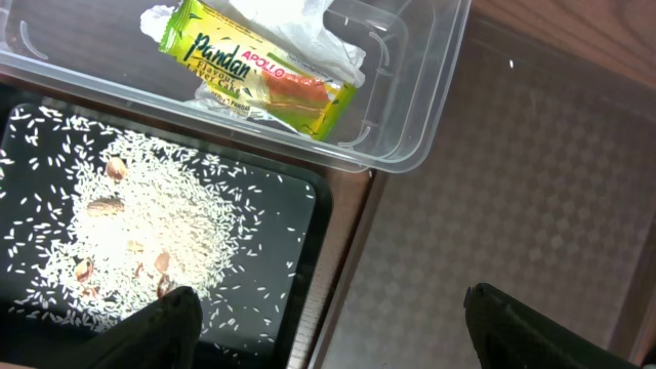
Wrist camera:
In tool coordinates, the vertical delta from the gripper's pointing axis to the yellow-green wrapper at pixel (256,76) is 3.6 cm up.
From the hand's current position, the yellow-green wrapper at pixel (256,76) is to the left.
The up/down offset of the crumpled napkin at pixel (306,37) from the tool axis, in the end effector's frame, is 6.2 cm up.
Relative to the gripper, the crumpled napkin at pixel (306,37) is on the left.
